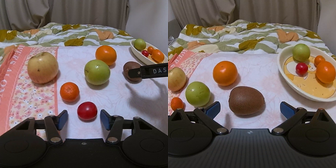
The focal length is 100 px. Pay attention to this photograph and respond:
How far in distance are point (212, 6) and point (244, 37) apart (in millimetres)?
766

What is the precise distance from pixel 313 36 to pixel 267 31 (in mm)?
485

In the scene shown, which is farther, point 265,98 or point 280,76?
point 280,76

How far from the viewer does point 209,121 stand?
0.07 m

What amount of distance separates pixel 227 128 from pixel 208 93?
0.08m

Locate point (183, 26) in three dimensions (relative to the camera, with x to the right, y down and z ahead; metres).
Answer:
(-1.138, -0.948, 1.073)

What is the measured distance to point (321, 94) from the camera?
17.6 cm

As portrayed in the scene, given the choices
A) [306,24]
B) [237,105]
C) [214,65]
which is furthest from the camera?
[306,24]

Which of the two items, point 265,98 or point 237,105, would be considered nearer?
point 237,105

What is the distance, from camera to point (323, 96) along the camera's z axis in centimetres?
17.3

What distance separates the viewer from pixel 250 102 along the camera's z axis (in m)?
0.15

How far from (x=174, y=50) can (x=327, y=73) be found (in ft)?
3.78

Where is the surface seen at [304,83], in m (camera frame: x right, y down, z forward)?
(0.122, -0.001, 0.203)

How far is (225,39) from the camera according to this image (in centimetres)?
76.9

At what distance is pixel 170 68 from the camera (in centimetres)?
29.8

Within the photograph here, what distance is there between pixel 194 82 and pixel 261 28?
3.145 feet

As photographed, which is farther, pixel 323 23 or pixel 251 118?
pixel 323 23

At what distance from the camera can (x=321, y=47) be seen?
59.5cm

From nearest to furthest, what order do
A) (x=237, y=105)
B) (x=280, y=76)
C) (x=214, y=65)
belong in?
(x=237, y=105) → (x=280, y=76) → (x=214, y=65)

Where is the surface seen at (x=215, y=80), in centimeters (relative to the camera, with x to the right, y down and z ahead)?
(-8.0, -0.8, 20.4)

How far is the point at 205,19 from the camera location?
3.340 ft

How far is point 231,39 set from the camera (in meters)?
0.73

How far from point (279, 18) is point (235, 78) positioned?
1267 mm
